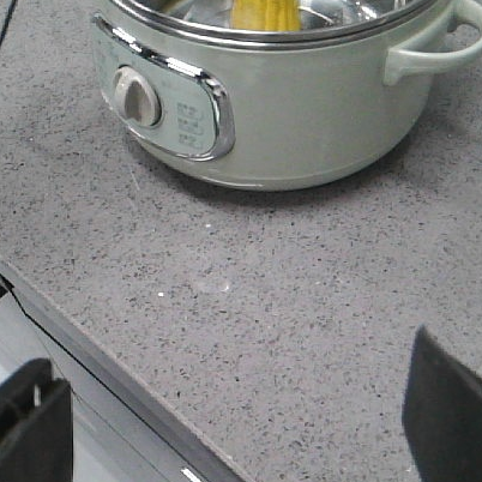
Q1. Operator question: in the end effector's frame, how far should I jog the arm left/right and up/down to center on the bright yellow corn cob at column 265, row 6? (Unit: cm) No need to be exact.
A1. right 2 centimetres and up 8 centimetres

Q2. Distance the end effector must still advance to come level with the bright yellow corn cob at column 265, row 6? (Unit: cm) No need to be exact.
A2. approx. 34 centimetres

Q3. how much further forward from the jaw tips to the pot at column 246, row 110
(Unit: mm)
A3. approx. 250 millimetres

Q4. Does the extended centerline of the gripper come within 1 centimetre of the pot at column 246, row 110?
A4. nope

